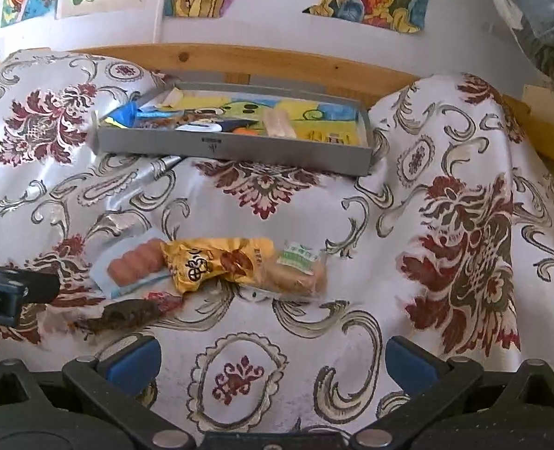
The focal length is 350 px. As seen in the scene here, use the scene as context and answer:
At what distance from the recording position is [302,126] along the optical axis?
20.45 inches

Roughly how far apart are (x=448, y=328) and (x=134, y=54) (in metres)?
0.700

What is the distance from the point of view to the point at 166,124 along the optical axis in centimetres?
43.5

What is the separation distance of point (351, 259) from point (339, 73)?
40.9 cm

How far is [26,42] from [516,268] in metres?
1.089

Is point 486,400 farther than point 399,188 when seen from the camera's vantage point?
No

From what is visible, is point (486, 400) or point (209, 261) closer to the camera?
point (486, 400)

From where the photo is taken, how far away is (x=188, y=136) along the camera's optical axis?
0.392 metres

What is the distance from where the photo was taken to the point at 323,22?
603 millimetres

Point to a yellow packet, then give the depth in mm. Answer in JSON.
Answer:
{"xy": [218, 260], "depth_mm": 293}

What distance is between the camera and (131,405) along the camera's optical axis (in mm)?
61

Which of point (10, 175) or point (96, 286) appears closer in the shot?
point (96, 286)

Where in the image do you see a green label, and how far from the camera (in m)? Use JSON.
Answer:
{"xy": [297, 254], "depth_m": 0.279}

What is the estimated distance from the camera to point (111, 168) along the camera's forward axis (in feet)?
1.367

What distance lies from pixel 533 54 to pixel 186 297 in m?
0.586

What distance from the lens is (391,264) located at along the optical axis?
0.256 metres

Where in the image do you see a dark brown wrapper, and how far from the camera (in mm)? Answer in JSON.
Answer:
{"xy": [125, 314], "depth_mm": 220}

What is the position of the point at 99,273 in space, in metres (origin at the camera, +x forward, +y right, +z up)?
(0.279, -0.158, -0.041)

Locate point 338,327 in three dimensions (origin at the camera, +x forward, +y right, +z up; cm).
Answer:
(21.0, 3.9, -6.4)

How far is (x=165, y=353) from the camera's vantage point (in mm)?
200
